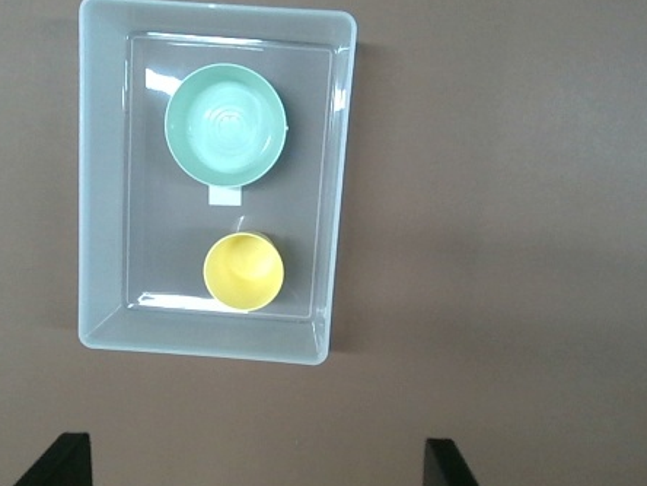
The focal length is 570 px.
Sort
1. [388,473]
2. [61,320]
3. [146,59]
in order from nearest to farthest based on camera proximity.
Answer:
1. [146,59]
2. [61,320]
3. [388,473]

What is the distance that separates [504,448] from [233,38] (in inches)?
21.71

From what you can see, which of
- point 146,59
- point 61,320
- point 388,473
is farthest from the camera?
point 388,473

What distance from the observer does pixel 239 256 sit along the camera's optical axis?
56.4 centimetres

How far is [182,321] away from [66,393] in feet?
0.577

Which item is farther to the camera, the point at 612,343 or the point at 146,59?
the point at 612,343

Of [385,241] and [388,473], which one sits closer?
[385,241]

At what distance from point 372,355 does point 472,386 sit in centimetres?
12.2

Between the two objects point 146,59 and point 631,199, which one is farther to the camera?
point 631,199

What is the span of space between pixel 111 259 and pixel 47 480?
1.618ft

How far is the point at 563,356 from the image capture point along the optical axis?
0.650 meters

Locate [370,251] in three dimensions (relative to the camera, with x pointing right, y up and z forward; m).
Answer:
(0.051, -0.010, 0.625)

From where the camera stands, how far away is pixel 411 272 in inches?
24.79

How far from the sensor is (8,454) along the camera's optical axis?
646 millimetres

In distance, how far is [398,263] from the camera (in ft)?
2.060

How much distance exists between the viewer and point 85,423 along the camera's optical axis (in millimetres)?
644

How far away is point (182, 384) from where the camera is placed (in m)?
0.640

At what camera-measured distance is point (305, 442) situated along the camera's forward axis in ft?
2.153

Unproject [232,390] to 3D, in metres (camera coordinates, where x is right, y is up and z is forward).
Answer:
(-0.105, -0.170, 0.644)

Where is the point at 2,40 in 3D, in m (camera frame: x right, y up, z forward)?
(-0.337, 0.212, 0.575)

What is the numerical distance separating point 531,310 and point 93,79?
0.515 metres

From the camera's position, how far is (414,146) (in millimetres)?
609

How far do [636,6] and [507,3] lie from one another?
13.1 cm
